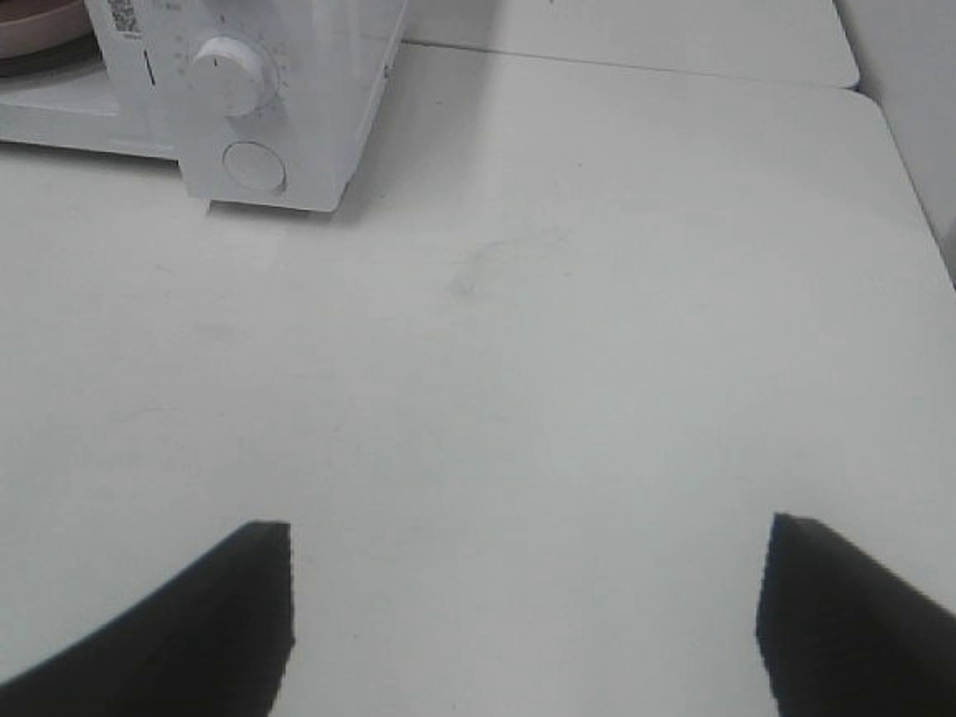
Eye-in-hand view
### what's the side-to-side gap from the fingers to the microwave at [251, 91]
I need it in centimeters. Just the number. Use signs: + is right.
-13.8

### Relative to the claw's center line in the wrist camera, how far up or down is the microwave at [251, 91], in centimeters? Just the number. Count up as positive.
5.1

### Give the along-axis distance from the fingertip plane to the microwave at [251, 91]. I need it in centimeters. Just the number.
36.2

